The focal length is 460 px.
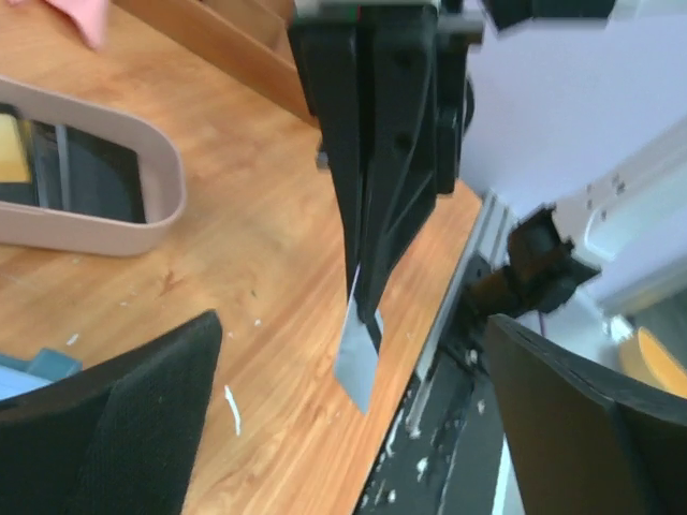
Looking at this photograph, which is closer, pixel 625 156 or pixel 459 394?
pixel 459 394

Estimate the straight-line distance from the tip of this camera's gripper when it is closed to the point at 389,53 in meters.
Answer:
0.102

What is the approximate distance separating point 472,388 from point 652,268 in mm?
494

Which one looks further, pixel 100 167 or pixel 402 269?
pixel 402 269

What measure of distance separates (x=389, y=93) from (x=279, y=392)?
0.765 feet

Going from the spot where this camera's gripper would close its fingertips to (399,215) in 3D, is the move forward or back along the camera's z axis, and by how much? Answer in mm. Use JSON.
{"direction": "forward", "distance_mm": 69}

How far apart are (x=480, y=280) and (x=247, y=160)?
0.295m

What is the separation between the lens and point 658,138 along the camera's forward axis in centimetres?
38.9

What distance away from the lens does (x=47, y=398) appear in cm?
8.0

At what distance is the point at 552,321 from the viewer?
2.183ft

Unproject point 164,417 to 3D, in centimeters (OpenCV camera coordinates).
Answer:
(-4.1, 3.7, 10.6)

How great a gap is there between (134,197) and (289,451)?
21.0cm

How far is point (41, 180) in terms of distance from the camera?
29.1cm

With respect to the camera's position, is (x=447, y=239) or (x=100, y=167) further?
(x=447, y=239)

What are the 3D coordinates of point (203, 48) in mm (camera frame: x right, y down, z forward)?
(-148, -221, 495)

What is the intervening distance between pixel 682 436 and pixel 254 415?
290 mm

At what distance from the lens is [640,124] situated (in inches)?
26.15

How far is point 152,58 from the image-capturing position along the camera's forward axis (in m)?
0.455

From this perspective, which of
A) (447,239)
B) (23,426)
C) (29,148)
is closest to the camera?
(23,426)

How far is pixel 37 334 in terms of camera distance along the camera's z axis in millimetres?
266

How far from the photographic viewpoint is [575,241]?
41.9cm

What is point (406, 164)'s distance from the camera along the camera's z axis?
0.197 m

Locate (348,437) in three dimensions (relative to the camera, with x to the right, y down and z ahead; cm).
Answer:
(0.4, 13.7, 35.1)

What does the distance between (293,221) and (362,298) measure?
25.1 cm

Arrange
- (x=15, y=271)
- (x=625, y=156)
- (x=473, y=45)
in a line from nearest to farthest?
(x=473, y=45) → (x=15, y=271) → (x=625, y=156)

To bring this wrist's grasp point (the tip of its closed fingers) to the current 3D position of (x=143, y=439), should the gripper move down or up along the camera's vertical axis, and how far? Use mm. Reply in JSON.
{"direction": "down", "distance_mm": 18}

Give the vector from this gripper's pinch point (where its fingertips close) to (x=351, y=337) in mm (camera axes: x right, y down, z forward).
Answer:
(0, 17, 63)
